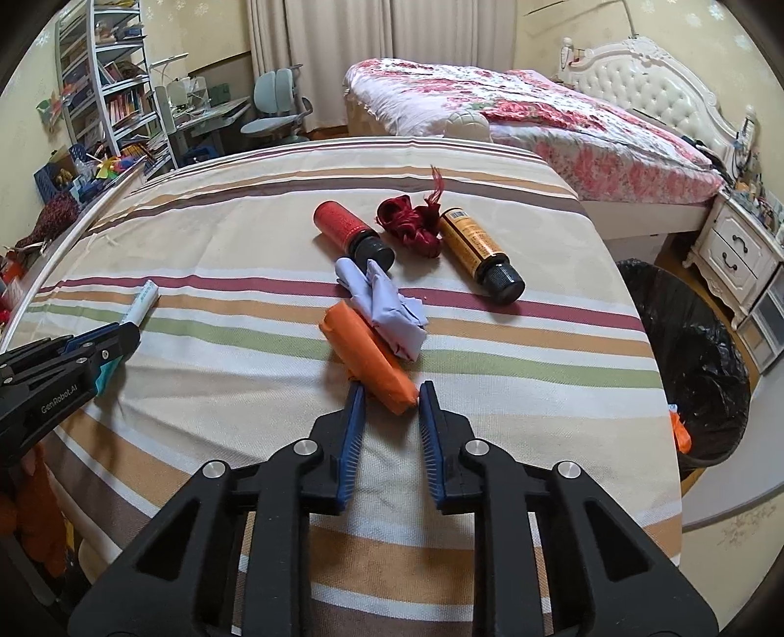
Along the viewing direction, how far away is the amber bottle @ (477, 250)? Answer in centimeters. The depth is 16.1 cm.
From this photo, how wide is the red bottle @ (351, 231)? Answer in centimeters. It's about 2.2 cm across.
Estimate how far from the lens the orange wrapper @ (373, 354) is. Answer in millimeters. It's about 113 mm away.
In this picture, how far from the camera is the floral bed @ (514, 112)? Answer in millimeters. 547 mm.
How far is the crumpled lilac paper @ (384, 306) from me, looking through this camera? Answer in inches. It's 4.7 in away.
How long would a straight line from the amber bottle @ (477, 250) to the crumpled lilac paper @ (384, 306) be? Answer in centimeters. Close to 7.4 cm.
